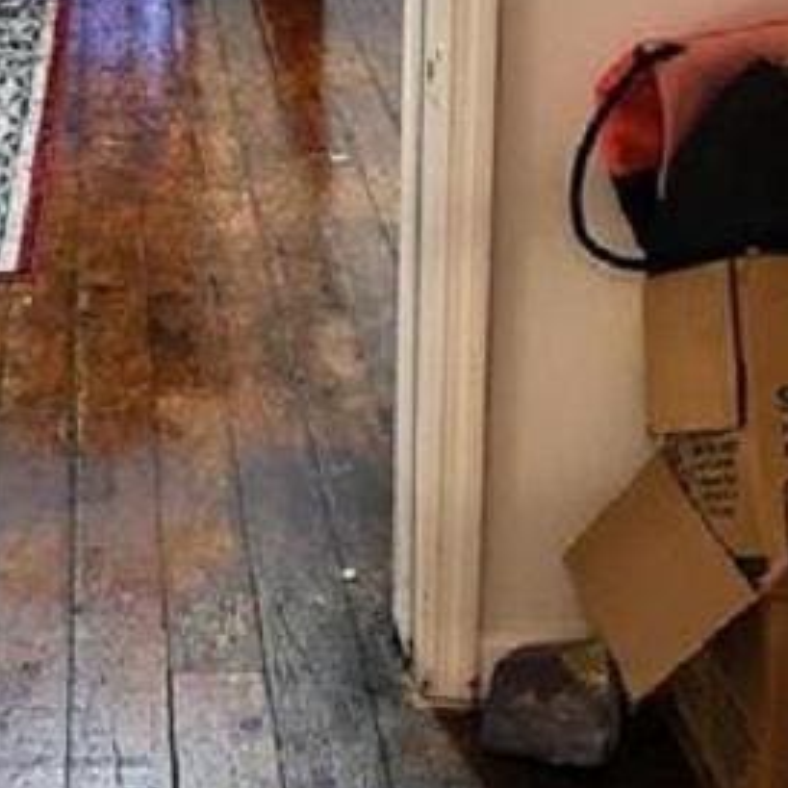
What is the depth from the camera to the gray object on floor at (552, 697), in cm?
239.1
